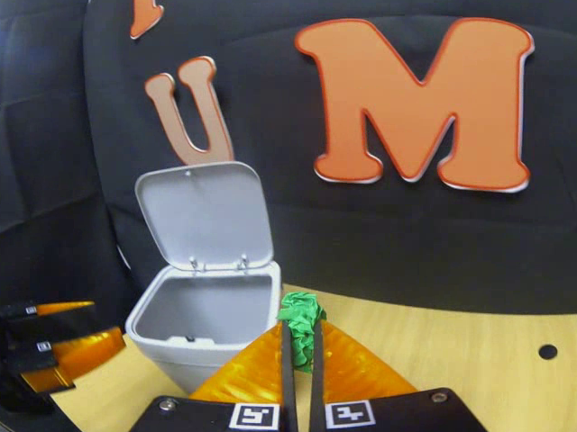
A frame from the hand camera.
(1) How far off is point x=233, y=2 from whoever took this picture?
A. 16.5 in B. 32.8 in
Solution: A
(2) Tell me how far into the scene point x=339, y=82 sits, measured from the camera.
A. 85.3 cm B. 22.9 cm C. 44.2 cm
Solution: C
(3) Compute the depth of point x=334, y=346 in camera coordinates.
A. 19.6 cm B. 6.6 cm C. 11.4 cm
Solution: C
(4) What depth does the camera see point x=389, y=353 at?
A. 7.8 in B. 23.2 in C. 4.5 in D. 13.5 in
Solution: B
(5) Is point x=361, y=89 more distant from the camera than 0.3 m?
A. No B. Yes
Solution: B
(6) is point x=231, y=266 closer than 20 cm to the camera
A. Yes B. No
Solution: B
